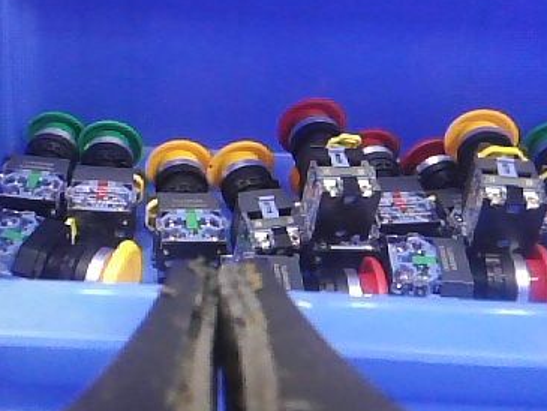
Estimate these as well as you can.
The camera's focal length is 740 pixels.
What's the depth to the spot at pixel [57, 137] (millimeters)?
Estimated at 416 mm.

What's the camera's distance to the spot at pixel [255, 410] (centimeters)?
The spot at pixel [255, 410] sits about 7.9 cm away.

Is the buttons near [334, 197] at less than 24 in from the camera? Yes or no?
yes

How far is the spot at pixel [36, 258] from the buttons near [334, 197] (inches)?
They're about 5.6 in apart.

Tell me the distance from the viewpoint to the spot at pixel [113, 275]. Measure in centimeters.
Roughly 33.5 cm.

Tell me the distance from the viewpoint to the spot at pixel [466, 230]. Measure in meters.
About 0.391 m from the camera.

